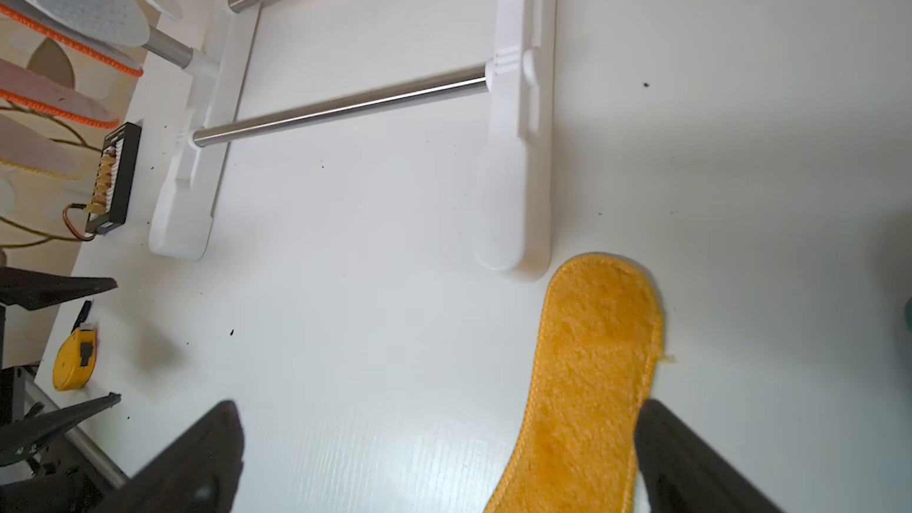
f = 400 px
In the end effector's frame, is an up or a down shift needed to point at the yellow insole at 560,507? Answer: down
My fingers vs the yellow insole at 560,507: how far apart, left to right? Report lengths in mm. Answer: right 62
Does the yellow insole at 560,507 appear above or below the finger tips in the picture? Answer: below
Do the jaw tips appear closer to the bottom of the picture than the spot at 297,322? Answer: yes
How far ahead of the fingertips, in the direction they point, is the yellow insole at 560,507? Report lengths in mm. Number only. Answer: 52
